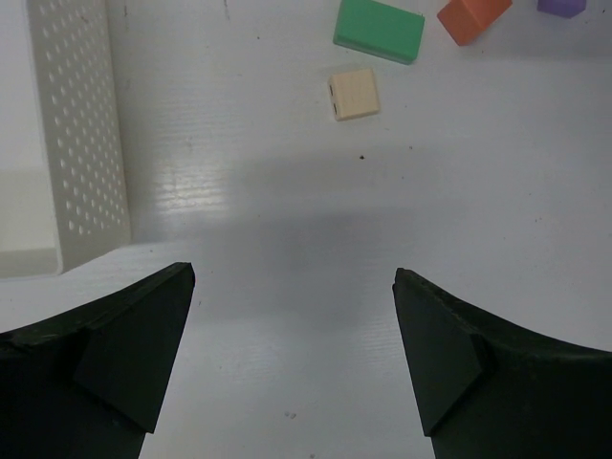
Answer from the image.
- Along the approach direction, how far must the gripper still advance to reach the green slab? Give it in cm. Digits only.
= 18.6
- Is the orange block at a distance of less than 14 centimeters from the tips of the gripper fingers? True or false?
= false
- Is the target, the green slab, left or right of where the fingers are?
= right
